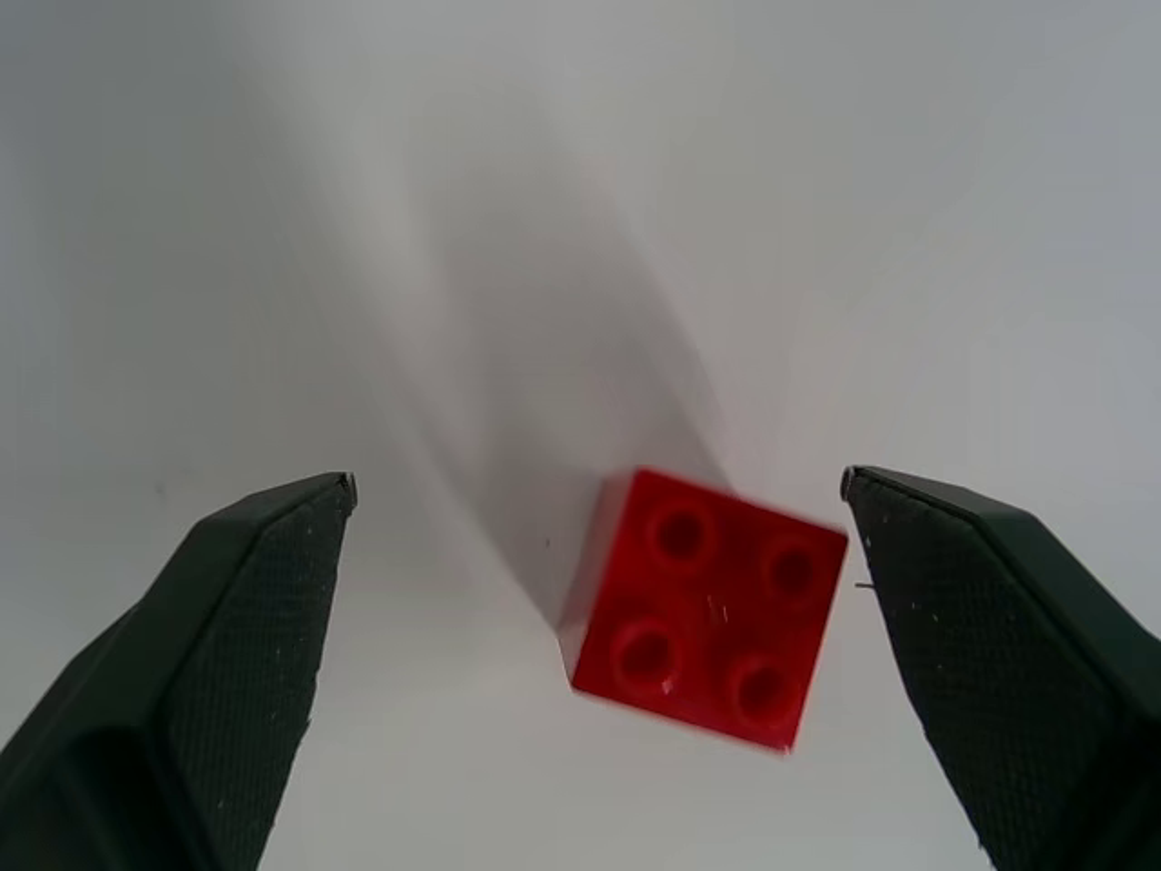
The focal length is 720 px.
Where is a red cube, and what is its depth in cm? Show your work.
Position in the image: (702, 594)
Endpoints: (667, 715), (734, 496)
Size in the image = √((734 − 667)² + (715 − 496)²) = 229 px
Physical size ≈ 3.1 cm
Distance = focal length × physical size ÷ size in the image = 720 × 3.1 ÷ 229 = 9.7 cm
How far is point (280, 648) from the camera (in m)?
0.077
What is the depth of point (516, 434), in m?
0.129
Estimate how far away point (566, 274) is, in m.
0.134
